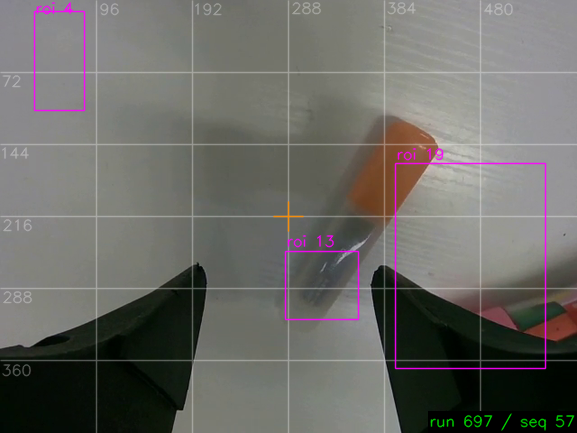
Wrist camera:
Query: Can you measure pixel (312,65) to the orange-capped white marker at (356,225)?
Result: 7.6cm.
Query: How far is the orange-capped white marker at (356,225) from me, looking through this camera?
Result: 16.9cm.
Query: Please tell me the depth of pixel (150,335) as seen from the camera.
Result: 9.0cm.
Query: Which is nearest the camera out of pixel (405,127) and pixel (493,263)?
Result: Pixel (405,127).
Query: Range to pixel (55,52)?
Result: 16.5cm.
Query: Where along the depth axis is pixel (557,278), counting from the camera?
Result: 18.1cm.
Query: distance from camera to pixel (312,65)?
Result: 15.8cm.
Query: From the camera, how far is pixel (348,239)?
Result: 17.2cm.
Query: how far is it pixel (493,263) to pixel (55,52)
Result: 23.8cm.
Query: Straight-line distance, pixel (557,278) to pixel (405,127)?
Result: 11.5cm.
